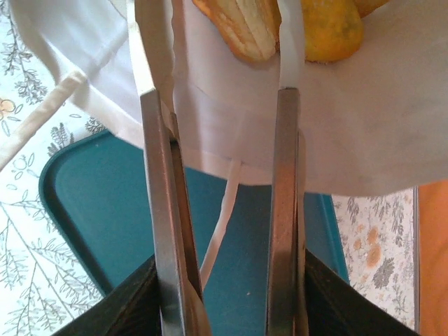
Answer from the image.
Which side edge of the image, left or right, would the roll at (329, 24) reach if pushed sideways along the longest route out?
Left
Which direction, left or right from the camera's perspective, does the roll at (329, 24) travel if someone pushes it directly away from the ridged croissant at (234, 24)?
Right
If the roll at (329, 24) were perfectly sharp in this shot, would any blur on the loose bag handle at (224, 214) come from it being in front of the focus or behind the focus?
Behind the focus
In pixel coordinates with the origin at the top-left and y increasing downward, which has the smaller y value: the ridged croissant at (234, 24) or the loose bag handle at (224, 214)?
The ridged croissant
